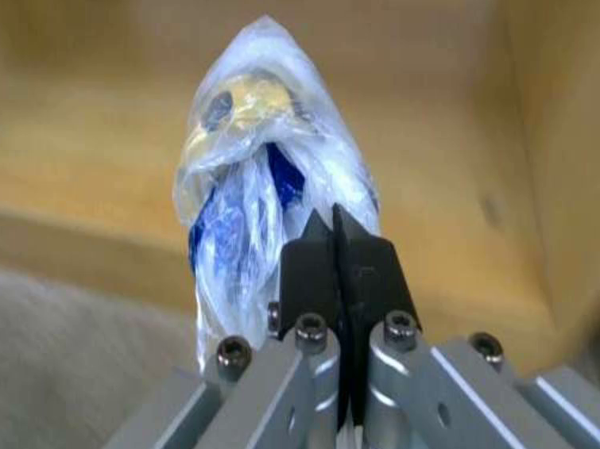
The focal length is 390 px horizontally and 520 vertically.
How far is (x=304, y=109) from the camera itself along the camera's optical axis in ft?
0.477

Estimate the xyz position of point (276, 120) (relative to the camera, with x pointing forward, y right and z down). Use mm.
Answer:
(142, -8, -29)

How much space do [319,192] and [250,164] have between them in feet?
0.089

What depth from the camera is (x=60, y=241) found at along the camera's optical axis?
1.354 ft

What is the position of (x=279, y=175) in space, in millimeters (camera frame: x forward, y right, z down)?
(147, -8, -14)

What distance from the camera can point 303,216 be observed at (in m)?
0.145

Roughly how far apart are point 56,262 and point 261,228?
405 millimetres

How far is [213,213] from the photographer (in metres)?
0.147

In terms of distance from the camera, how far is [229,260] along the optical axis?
0.146 metres

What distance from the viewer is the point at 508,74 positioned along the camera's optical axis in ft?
1.359

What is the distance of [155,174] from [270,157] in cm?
28.3

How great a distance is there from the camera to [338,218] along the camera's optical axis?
138mm

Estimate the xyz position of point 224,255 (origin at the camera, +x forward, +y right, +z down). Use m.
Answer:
(0.147, -0.029, 0.009)

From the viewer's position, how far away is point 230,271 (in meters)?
0.146

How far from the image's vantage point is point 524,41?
1.235ft

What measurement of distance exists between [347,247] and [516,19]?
1.267ft
